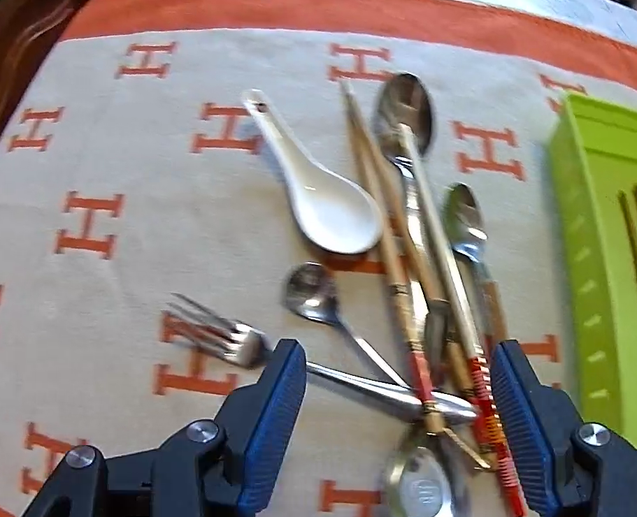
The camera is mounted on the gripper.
Which is nearer to the camera, would you say: the spot at pixel (102, 82) or the spot at pixel (438, 394)? Answer in JSON. Answer: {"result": "spot at pixel (438, 394)"}
Say whether the spot at pixel (61, 50) sits closer to the lens than the spot at pixel (594, 229) does. Answer in JSON. Answer: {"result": false}
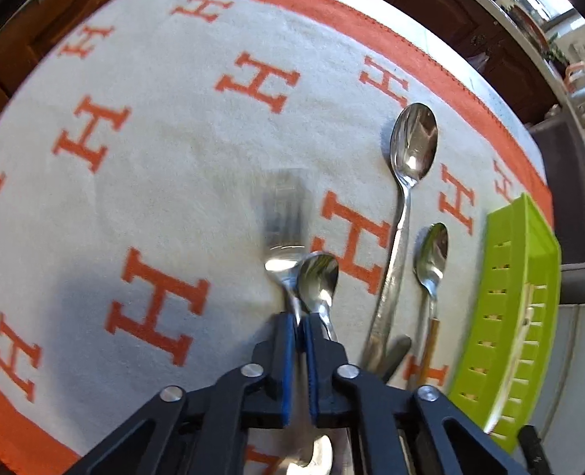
Which is nearer to the camera, would you say: the spot at pixel (475, 169) or the spot at pixel (403, 293)? Answer in JSON. Answer: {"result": "spot at pixel (403, 293)"}
Say whether the spot at pixel (375, 219) sits closer to the lens than the spot at pixel (138, 143) does. Answer in JSON. Answer: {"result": false}
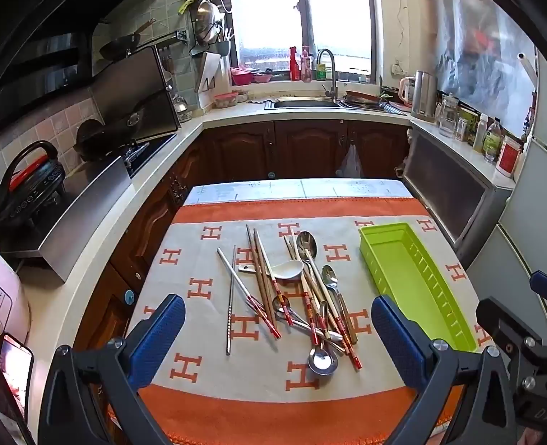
Which is nearer to the camera, would you say: the spot at pixel (191, 172) or the spot at pixel (352, 364)? Answer in JSON. Answer: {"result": "spot at pixel (352, 364)"}
Say whether the spot at pixel (196, 310) sits closer to the lens than the spot at pixel (326, 58) does. Answer in JSON. Answer: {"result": true}
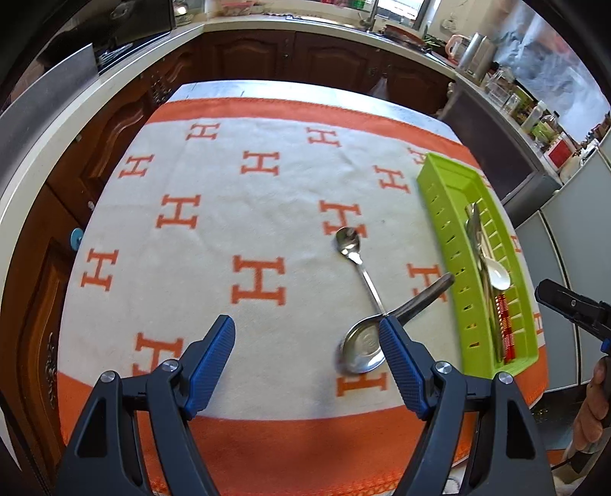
Which is nearer to the camera, would you say: the spot at pixel (406, 429) or the spot at pixel (401, 169)? Answer in JSON. Answer: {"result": "spot at pixel (406, 429)"}
Say whether the spot at pixel (155, 322) sits closer to the lens than the spot at pixel (445, 328) does. Answer in JSON. Answer: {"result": true}
